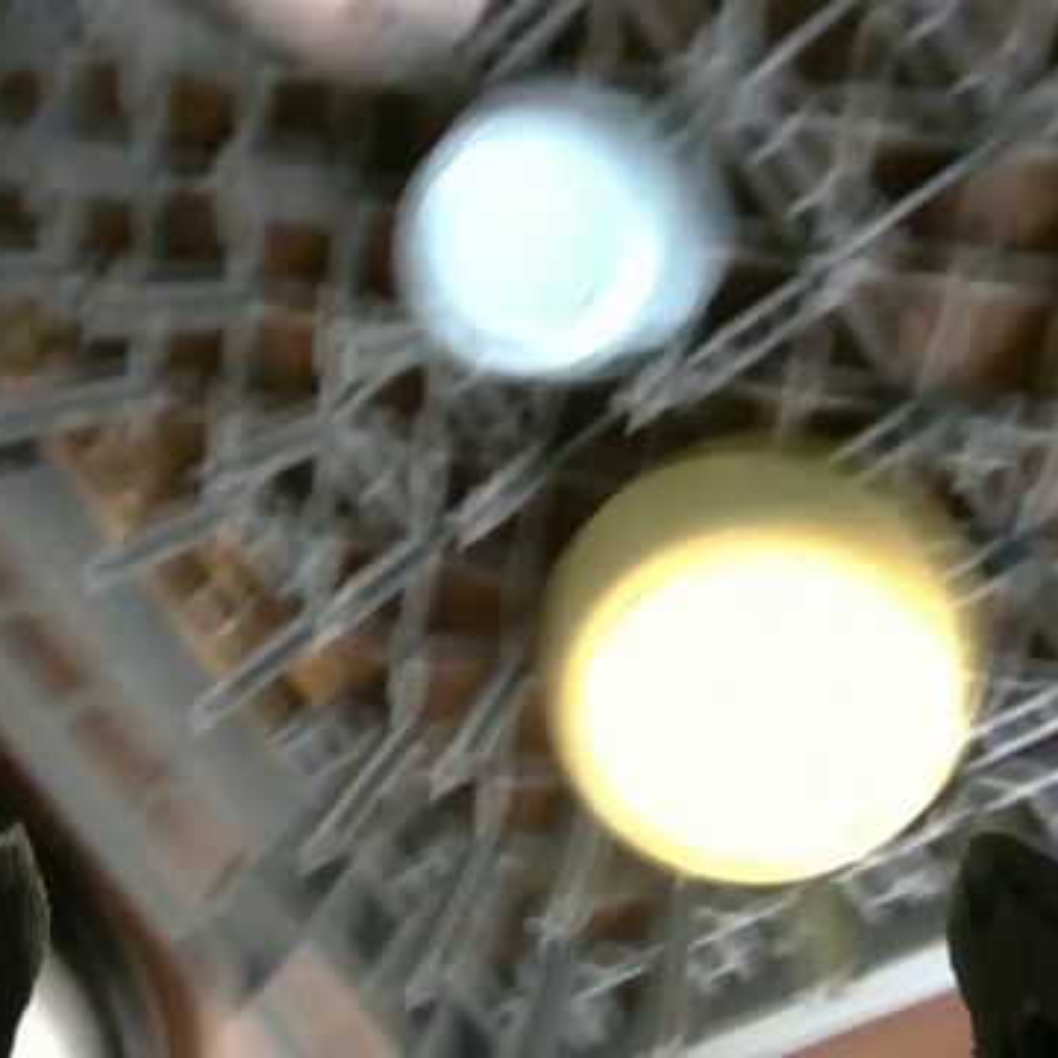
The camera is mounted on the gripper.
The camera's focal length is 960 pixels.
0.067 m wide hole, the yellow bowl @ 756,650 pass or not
No.
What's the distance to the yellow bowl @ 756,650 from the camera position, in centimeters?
23.2
